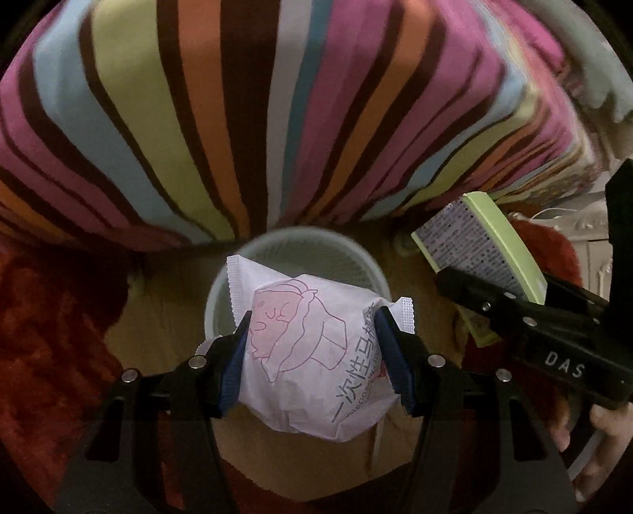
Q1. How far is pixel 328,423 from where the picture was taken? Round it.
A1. 0.08 m.

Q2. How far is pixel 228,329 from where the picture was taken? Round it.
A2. 0.32 m.

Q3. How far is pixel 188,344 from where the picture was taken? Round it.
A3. 0.46 m.

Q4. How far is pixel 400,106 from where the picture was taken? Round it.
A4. 0.12 m.

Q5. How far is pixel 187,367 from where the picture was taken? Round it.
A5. 0.07 m.

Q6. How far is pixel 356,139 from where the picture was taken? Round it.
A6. 0.15 m.

